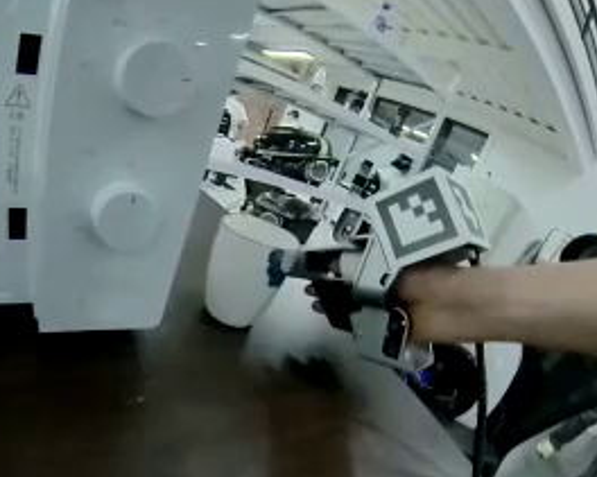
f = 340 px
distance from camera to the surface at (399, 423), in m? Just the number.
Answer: 0.31
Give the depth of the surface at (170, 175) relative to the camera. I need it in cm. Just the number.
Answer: 19
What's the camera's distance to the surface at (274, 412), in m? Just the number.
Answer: 0.24
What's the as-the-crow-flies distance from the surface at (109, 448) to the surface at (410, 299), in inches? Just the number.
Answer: 10
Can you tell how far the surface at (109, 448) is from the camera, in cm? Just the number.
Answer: 14
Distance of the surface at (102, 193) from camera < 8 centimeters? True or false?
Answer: False
